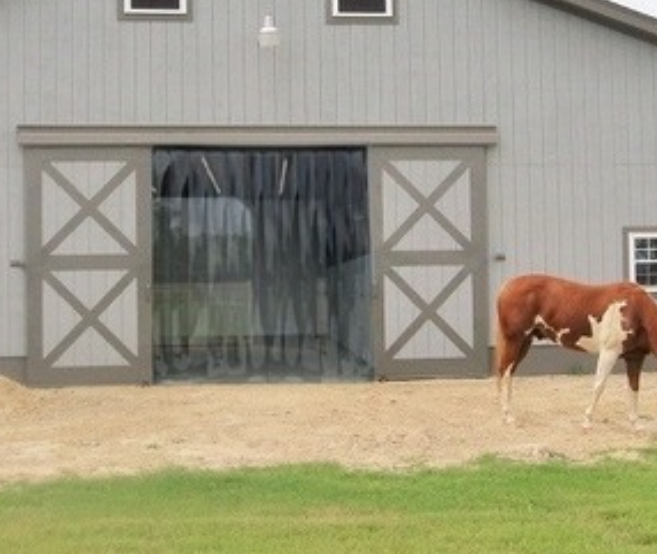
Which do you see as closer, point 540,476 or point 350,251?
point 540,476

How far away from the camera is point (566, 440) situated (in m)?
12.8

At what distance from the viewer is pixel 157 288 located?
19053mm

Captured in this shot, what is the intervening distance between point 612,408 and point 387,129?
510cm

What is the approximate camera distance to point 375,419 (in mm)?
14362

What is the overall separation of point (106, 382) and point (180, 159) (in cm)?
292

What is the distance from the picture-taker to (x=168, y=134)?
1777 centimetres

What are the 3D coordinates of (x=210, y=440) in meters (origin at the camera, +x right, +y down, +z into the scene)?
(-1.06, 1.44, 13.02)

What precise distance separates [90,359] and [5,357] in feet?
3.35

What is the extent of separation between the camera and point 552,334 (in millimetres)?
13909

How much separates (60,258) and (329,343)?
4.15 m

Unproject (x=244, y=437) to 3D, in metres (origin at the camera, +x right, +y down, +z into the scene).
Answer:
(-0.76, 1.43, 13.14)

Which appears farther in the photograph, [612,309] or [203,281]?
[203,281]

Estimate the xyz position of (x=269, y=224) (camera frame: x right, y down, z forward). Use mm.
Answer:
(-794, -716, 19692)

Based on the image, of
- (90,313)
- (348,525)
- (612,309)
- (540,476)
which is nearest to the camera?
(348,525)

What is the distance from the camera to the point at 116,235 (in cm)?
1767

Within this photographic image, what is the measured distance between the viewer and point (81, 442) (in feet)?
42.2

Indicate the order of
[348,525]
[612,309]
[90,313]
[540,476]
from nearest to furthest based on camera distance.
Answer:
[348,525] < [540,476] < [612,309] < [90,313]

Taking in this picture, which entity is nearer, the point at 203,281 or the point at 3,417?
the point at 3,417

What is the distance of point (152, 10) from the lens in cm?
1774

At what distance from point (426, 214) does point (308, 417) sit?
4744mm

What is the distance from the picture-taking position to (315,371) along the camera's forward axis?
19049 millimetres

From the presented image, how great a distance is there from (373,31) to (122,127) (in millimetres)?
3423
